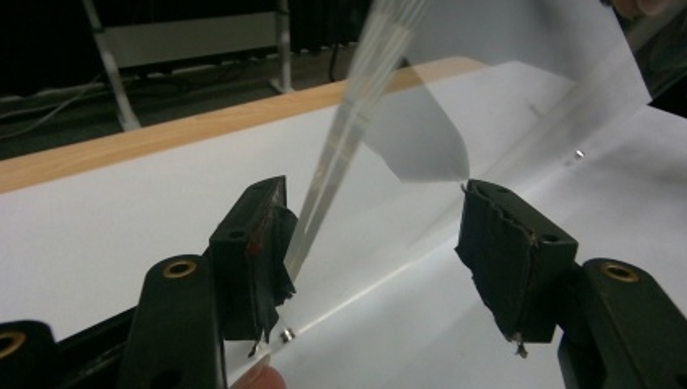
> The surface at [226, 85] vs the surface at [237, 253], which is nearer the lens?
1. the surface at [226, 85] 2. the surface at [237, 253]
2.
> Give me the depth of the surface at [281, 221].
1. 20.8 centimeters 2. 13.9 centimeters 3. 9.3 centimeters
3.
> Need depth of the surface at [318, 23] from the camera.
1. 226.0 centimeters 2. 127.2 centimeters
1.
> Compare the depth of the surface at [123, 54] and the surface at [221, 279]. Which is farther?
1. the surface at [221, 279] 2. the surface at [123, 54]
2.
> For the log: distance between the surface at [226, 85] and the surface at [281, 221]?
1. 133.1 centimeters 2. 210.5 centimeters 3. 84.1 centimeters
2.
> The surface at [248, 308] — depth?
1. 7.4 centimeters 2. 2.5 centimeters 3. 3.6 centimeters 4. 5.2 centimeters
1.
